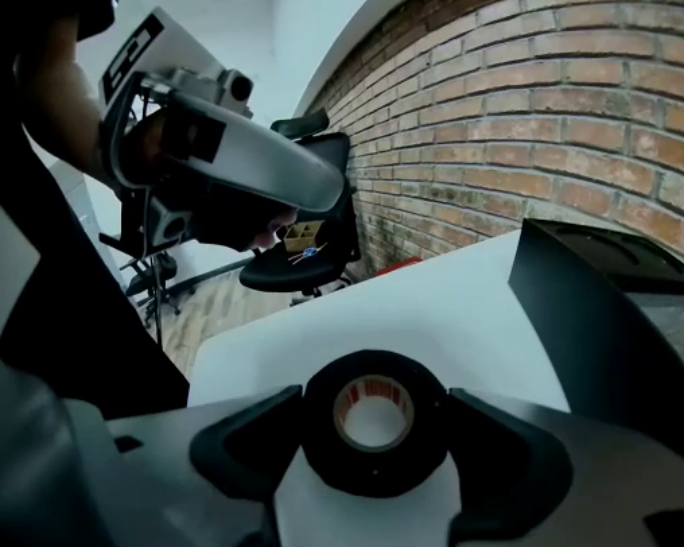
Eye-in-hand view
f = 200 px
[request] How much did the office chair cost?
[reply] I can't tell the chair's price from the photo.
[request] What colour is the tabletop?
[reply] White
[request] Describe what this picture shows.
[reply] A gripper holds a roll of tape above a white table, with a person holding another handheld device, an office chair and a brick wall in the background.
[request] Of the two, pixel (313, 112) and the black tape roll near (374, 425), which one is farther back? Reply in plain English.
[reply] It's pixel (313, 112).
